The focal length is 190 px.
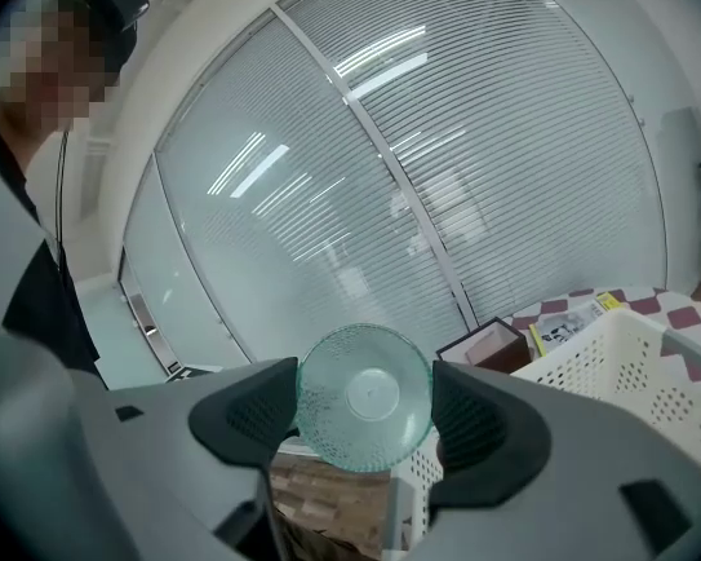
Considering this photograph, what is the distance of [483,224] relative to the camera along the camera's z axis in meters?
0.513

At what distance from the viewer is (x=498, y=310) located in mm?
581

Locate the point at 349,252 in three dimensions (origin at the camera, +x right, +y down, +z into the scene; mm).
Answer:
(-5, -98, 684)

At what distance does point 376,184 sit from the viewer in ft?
1.899

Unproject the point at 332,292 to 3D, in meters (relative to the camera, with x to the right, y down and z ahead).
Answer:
(-0.071, 0.048, 0.758)

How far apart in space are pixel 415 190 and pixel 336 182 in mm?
264

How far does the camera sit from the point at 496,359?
379 mm

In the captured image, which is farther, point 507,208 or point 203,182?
point 203,182

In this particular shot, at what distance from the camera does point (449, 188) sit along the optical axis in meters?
0.511

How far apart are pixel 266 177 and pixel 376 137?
1.464 feet

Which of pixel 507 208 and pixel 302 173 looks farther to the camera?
pixel 302 173

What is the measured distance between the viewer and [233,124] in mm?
653

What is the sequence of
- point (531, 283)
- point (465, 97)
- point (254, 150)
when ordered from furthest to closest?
point (254, 150) → point (531, 283) → point (465, 97)

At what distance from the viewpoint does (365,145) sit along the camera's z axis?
0.545 meters

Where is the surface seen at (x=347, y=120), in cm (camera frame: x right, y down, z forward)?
(-1.9, -52.4, 53.2)

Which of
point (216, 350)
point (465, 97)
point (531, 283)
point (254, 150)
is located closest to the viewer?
point (465, 97)

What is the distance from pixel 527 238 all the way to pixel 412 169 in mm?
439

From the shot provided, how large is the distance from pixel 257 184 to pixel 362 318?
68.3 centimetres

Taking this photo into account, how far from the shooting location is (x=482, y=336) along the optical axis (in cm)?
45.3

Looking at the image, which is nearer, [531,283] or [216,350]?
[531,283]

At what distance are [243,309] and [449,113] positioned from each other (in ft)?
3.928

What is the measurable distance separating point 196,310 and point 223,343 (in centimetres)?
29.3

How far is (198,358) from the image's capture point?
140.3 cm
